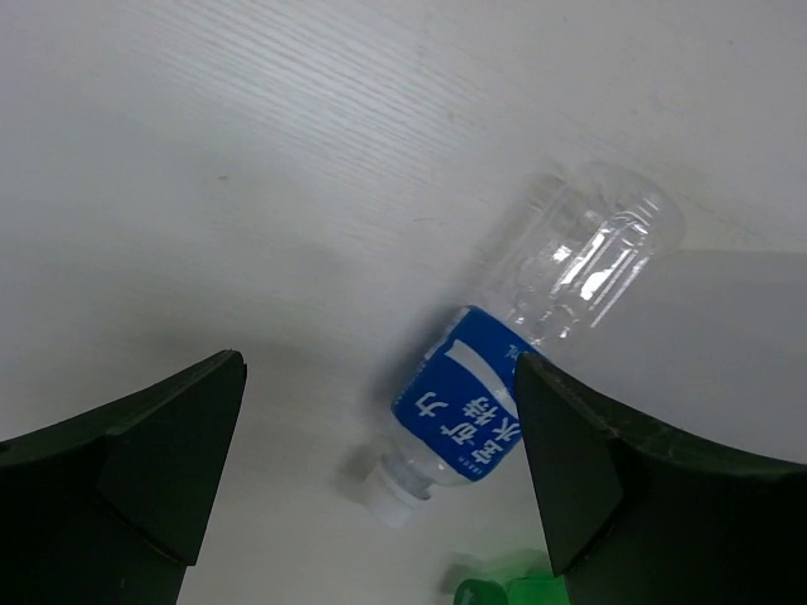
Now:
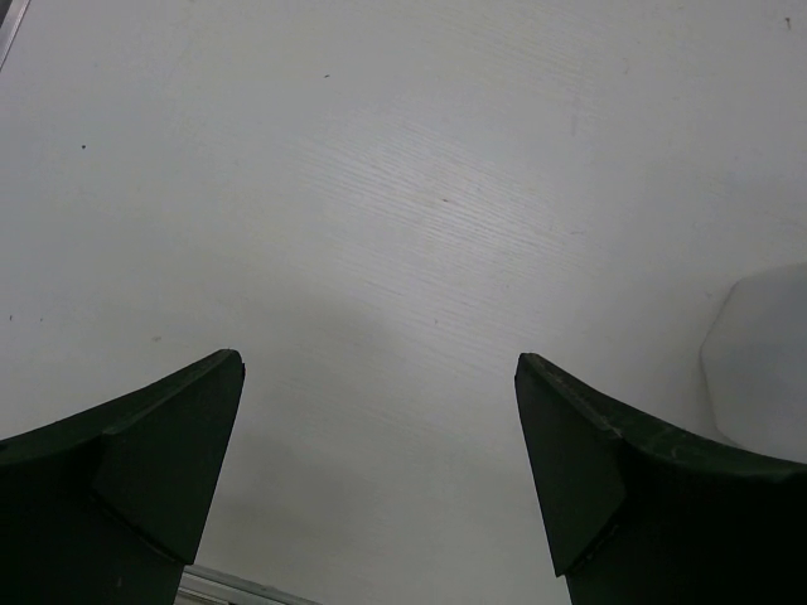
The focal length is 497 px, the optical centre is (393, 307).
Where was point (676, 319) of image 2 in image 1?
[542, 326]
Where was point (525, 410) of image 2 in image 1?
on the gripper
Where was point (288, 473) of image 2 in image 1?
hidden
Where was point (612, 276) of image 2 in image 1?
[467, 278]
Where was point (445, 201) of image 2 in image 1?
[224, 180]
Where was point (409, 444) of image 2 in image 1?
hidden
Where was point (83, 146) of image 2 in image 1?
out of view
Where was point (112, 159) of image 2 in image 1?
out of view
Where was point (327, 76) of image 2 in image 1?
out of view
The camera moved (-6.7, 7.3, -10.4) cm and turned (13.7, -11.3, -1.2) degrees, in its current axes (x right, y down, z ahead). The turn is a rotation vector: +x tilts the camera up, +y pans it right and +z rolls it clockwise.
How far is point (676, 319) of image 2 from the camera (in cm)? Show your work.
Match in image 1: (542, 326)
Lens distortion: small
With the camera's turn undone = (542, 326) rotated by (-13.7, 11.3, 1.2) degrees = (665, 461)
Shift in y = 461 - 319 = 142 px
Pixels from centre = 461 - 307 = 154 px
Depth = (focal length * move down - pixels from centre * move ahead) / shift = (497 * 7.3 - 154 * (-10.4)) / 142 = (3628.1 - (-1601.6)) / 142 = 5229.7 / 142 = 36.8 cm
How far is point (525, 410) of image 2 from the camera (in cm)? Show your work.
Match in image 1: it moves with the camera, so can't triangulate
Depth ~ 13.9 cm
